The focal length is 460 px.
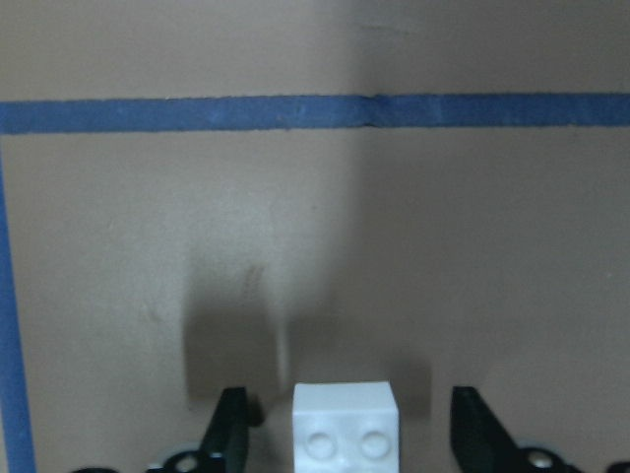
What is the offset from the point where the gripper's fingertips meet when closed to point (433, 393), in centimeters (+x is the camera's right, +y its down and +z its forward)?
(2.9, -0.2, 0.3)

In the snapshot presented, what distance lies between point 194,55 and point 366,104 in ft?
0.189

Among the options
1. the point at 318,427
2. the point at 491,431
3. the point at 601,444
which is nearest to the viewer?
the point at 491,431

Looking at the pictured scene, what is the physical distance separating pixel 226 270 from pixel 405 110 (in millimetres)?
80

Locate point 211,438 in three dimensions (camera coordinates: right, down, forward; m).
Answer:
(-0.028, 0.052, 0.120)

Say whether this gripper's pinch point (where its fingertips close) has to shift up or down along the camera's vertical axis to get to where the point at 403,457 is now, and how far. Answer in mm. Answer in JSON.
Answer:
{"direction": "down", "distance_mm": 23}

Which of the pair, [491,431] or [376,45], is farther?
[376,45]

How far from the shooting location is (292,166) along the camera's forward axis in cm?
15.1

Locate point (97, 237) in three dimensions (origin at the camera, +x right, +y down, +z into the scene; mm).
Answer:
(-74, 0, 155)

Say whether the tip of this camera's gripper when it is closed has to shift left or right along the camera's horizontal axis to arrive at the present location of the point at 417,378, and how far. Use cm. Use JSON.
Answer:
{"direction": "right", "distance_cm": 2.3}

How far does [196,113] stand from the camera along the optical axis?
149mm

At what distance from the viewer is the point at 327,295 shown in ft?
0.517

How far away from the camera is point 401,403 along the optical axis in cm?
16.4

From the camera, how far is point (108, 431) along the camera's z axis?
164 millimetres

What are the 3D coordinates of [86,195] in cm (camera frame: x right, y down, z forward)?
(-7.7, -1.4, 15.3)

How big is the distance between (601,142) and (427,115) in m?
0.059

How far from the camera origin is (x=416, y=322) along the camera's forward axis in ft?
0.522

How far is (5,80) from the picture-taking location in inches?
5.80

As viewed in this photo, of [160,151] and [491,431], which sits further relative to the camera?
[160,151]

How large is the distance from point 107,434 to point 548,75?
0.195 metres

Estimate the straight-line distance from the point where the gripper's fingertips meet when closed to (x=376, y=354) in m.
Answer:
0.019

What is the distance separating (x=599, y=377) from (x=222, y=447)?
5.23 inches

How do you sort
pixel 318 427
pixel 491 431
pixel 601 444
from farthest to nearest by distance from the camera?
1. pixel 601 444
2. pixel 318 427
3. pixel 491 431

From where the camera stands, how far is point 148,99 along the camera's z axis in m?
0.148

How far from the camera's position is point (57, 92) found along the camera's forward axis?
148mm

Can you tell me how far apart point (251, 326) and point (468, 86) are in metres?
0.108

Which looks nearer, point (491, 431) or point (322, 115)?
point (491, 431)
